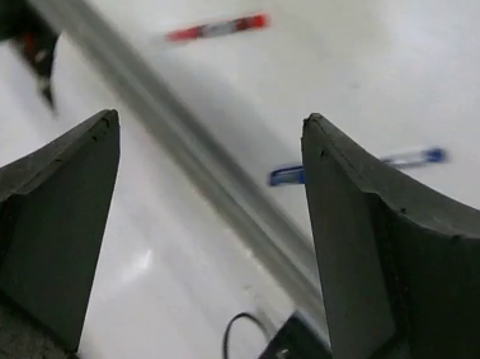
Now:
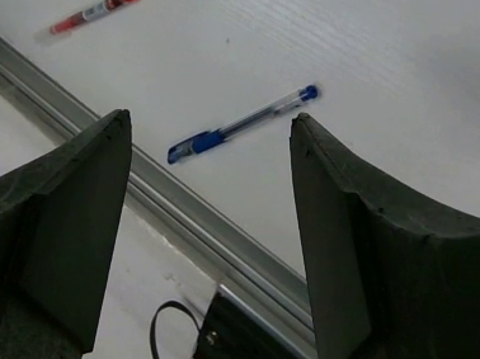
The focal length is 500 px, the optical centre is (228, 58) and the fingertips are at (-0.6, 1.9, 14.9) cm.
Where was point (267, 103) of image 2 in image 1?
[388, 153]
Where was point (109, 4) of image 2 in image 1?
[236, 26]
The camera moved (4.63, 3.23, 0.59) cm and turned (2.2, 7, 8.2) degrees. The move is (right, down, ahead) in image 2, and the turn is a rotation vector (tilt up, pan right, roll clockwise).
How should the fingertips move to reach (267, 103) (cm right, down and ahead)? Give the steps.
In image 1: (388, 153)
Lens distortion: small
Corrected for the turn = (388, 153) rotated by (-2.2, -7, -8.2) degrees = (337, 151)
Disparity in x = 337 − 267 = 70 px
Pixels from centre = 337 − 228 = 109 px
Depth = (focal length × move right − pixels from centre × move ahead) ÷ disparity = (500 × 4.63 − 109 × 0.59) ÷ 70 = (2315 − 64.31) ÷ 70 = 2250.69 ÷ 70 = 32.2 cm
Right of the camera = (x − centre x) × depth ÷ focal length = (267 − 228) × 32.2 ÷ 500 = 2.5 cm
Down from the camera = (y − centre y) × depth ÷ focal length = (103 − 58) × 32.2 ÷ 500 = 2.9 cm
From the fingertips = (right, down, depth) − fingertips = (2.5, 2.9, 32.2) − (-0.6, 1.9, 14.9) = (3.1, 1.0, 17.3) cm
Would closing now pinch that exact spot? no
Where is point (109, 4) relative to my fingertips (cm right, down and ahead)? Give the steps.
In image 1: (236, 26)
Lens distortion: small
Corrected for the turn = (236, 26) rotated by (-2.2, -7, -8.2) degrees = (172, 49)
Disparity in x = 172 − 109 = 63 px
Pixels from centre = 172 − 228 = -56 px
Depth = (focal length × move right − pixels from centre × move ahead) ÷ disparity = (500 × 4.63 − (-56) × 0.59) ÷ 63 = (2315 − (-33.04)) ÷ 63 = 2348.04 ÷ 63 = 37.3 cm
Right of the camera = (x − centre x) × depth ÷ focal length = (109 − 228) × 37.3 ÷ 500 = -8.9 cm
Down from the camera = (y − centre y) × depth ÷ focal length = (4 − 58) × 37.3 ÷ 500 = -4.0 cm
From the fingertips = (right, down, depth) − fingertips = (-8.9, -4.0, 37.3) − (-0.6, 1.9, 14.9) = (-8.3, -5.9, 22.4) cm
Would closing now pinch that exact spot? no
